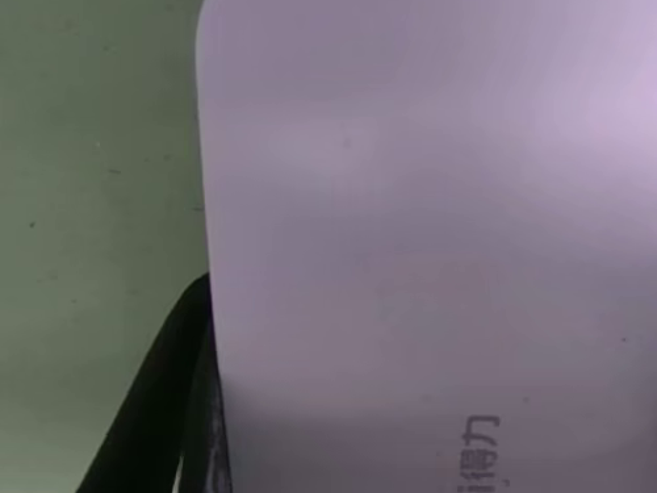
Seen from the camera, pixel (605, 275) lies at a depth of 3.8 inches.
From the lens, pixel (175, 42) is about 4.5 inches away.
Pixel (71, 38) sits 4.5 inches from the camera.
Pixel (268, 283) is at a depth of 4.0 inches.
